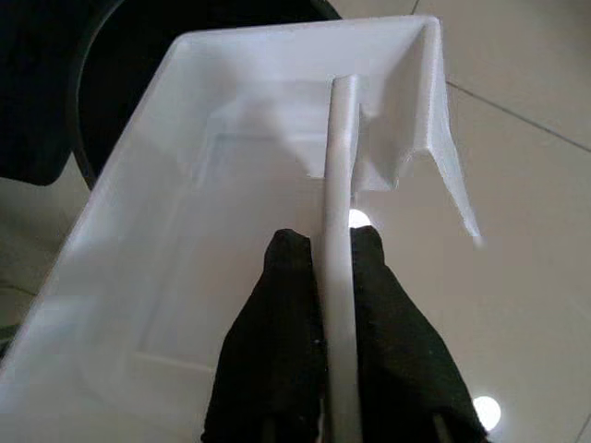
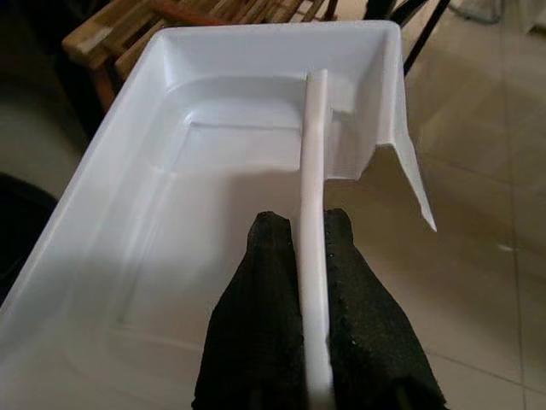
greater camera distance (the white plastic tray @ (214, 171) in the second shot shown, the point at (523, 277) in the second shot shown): the point at (523, 277) in the second shot shown
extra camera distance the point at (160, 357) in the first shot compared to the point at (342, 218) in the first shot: 8.1 centimetres
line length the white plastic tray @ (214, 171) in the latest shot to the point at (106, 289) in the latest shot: 7.9 centimetres
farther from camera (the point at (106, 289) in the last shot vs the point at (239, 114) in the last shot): the point at (239, 114) in the last shot
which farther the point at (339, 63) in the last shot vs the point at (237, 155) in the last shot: the point at (237, 155) in the last shot
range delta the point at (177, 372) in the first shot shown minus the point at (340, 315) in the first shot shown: 8.5 centimetres
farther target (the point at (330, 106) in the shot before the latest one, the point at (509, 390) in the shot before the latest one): the point at (509, 390) in the shot before the latest one
